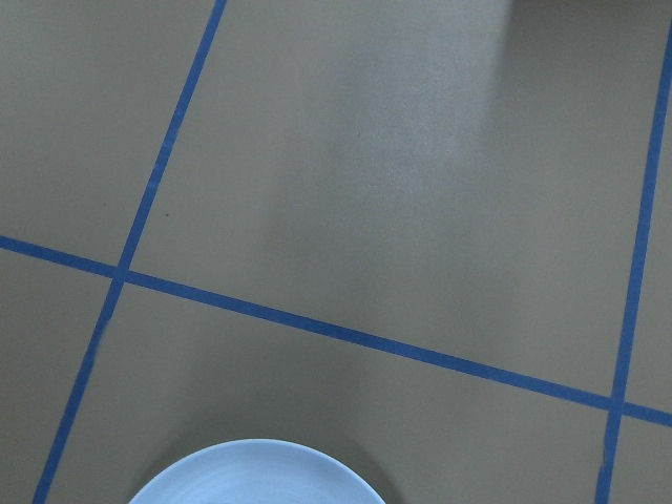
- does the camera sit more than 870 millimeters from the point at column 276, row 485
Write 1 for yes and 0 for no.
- 0
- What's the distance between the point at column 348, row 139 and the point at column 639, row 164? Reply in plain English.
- approx 248 millimeters
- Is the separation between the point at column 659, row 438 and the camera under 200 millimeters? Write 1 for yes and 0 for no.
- 0
